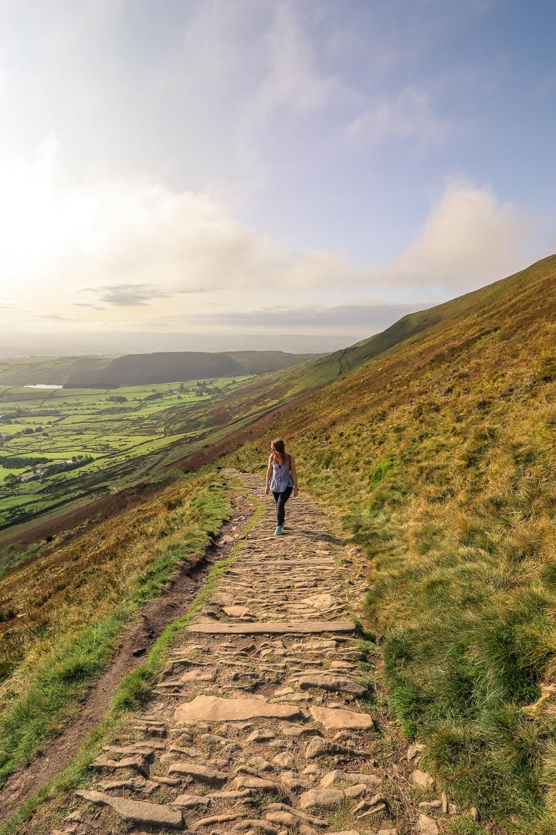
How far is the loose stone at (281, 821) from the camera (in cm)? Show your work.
Edges: (266, 814), (300, 823)
Real size ≈ 36.6 cm
Apparent size = √((300 − 266)² + (823 − 814)²) = 35 px
Focal length ≈ 360 px
Distance from the camera = focal length × real size ÷ apparent size = 360 × 36.6 ÷ 35 = 376.5 cm
